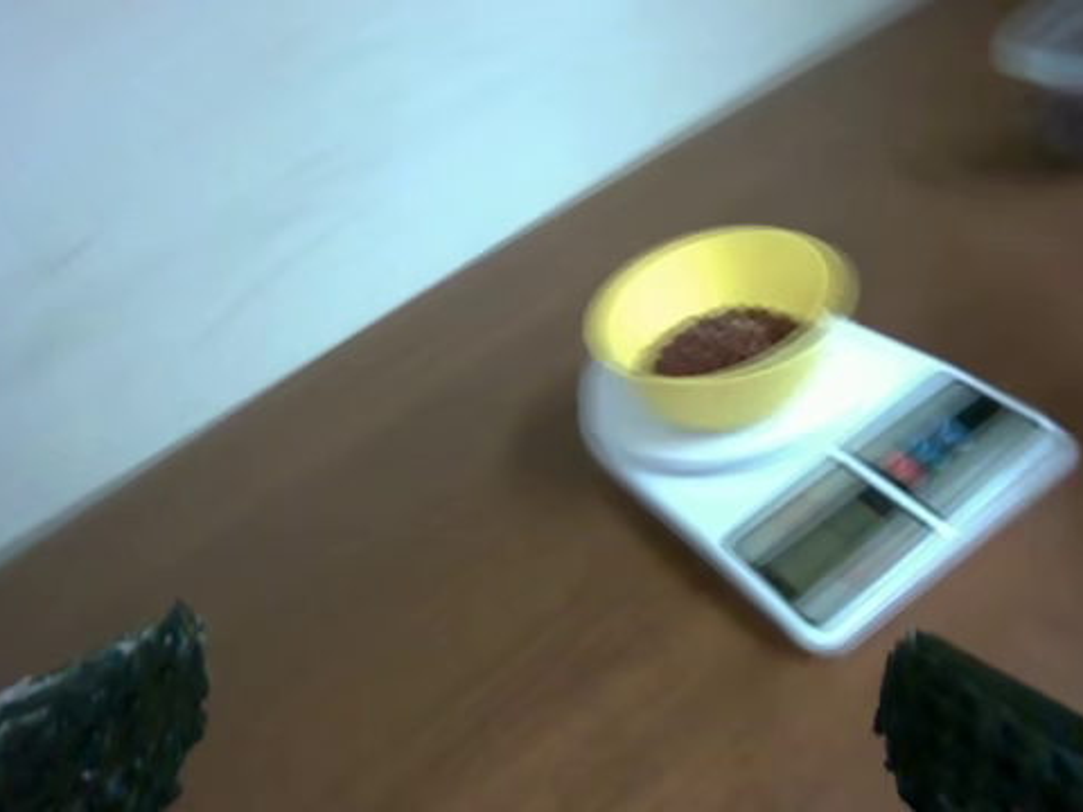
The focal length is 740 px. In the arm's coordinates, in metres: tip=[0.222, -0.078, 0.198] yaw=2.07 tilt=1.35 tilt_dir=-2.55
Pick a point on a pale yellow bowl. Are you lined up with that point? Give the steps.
Pale yellow bowl: at (743, 267)
Going straight down, the gripper lands: below the image
Error right in the image ~ 0.055 m
Error up in the image ~ 0.305 m
Image right, in the arm's axes = (cos(yaw), sin(yaw)) = (cos(2.07), sin(2.07)) = (-0.479, 0.878)
Image up, in the arm's axes = (-sin(yaw), cos(yaw)) = (-0.878, -0.479)
Move = error right * image right + error up * image up = 0.055 * (-0.479, 0.878) + 0.305 * (-0.878, -0.479) = (-0.294, -0.098) m
New position = tip + move = (0.222, -0.078) + (-0.294, -0.098) = (-0.072, -0.176) m
Length of the move = sqrt((-0.294)**2 + (-0.098)**2) = 0.310 m
Lined up (within 0.02 m)? 0.310 >= 0.02, so no
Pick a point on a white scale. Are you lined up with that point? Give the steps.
White scale: at (833, 504)
Going straight down, the gripper lands: below the image
Error right in the image ~ 0.059 m
Error up in the image ~ 0.171 m
Image right, in the arm's axes = (cos(yaw), sin(yaw)) = (cos(2.07), sin(2.07)) = (-0.479, 0.878)
Image up, in the arm's axes = (-sin(yaw), cos(yaw)) = (-0.878, -0.479)
Move = error right * image right + error up * image up = 0.059 * (-0.479, 0.878) + 0.171 * (-0.878, -0.479) = (-0.178, -0.030) m
New position = tip + move = (0.222, -0.078) + (-0.178, -0.030) = (0.044, -0.108) m
Length of the move = sqrt((-0.178)**2 + (-0.030)**2) = 0.181 m
Lined up (within 0.02 m)? 0.181 >= 0.02, so no
